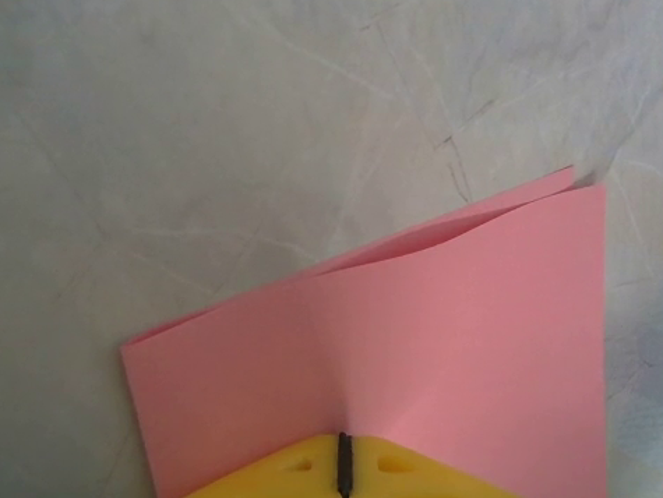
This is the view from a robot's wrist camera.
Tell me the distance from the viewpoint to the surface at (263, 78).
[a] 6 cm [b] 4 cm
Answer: a
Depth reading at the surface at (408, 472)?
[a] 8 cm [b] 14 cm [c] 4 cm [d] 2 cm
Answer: a
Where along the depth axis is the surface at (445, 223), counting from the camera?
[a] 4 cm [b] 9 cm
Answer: b
